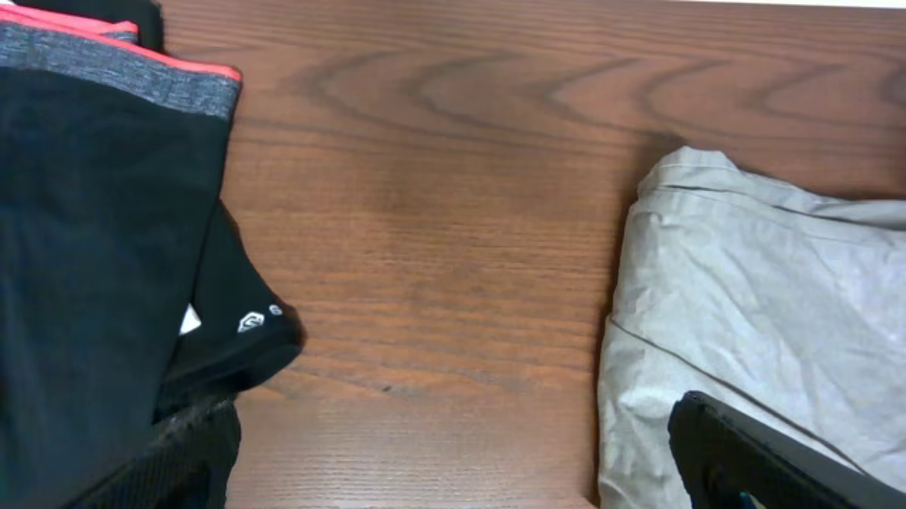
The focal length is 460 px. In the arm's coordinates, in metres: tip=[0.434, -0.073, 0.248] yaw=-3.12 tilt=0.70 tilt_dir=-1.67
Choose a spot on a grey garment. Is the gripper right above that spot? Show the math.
Grey garment: at (36, 48)
Going straight down, the gripper lands at: (421, 380)
Gap right in the image ~ -0.294 m
Gap up in the image ~ 0.238 m
Image right, in the arm's axes = (cos(yaw), sin(yaw)) = (cos(-3.12), sin(-3.12)) = (-1.000, -0.022)
Image up, in the arm's axes = (-sin(yaw), cos(yaw)) = (0.022, -1.000)
Move = gap right * image right + gap up * image up = -0.294 * (-1.000, -0.022) + 0.238 * (0.022, -1.000) = (0.299, -0.232) m
Target = tip + move = (0.434, -0.073) + (0.299, -0.232) = (0.733, -0.305) m
Length of the move = sqrt(0.299**2 + (-0.232)**2) = 0.378 m
Lined up (within 0.02 m)? 0.378 >= 0.02, so no
